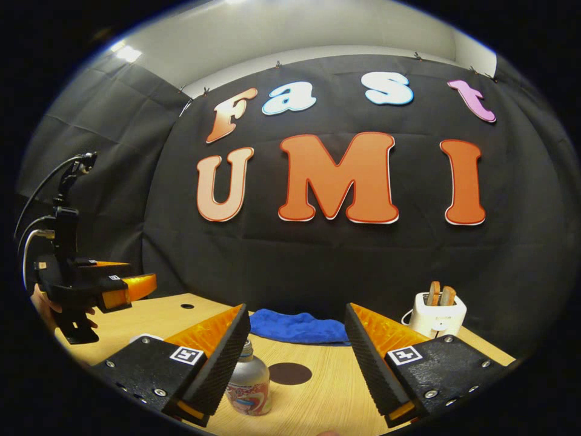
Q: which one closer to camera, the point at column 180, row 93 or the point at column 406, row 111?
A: the point at column 406, row 111
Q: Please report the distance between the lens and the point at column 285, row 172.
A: approximately 57.6 cm
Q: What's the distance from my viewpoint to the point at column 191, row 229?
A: approximately 67.2 cm
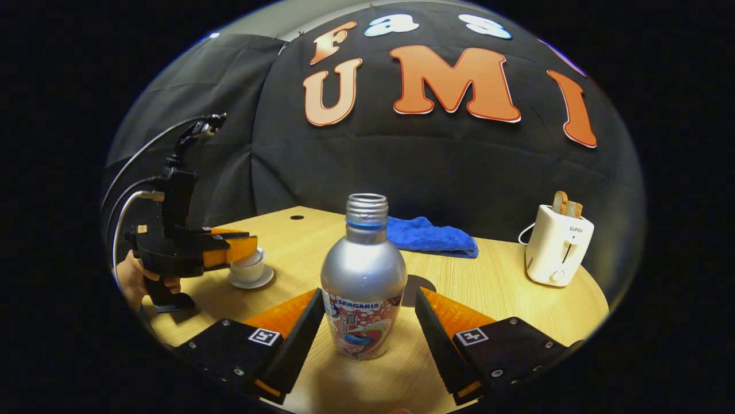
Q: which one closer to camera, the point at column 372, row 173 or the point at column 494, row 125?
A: the point at column 494, row 125
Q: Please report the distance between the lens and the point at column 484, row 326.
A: approximately 6.6 cm
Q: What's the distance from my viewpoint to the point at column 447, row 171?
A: approximately 42.9 cm
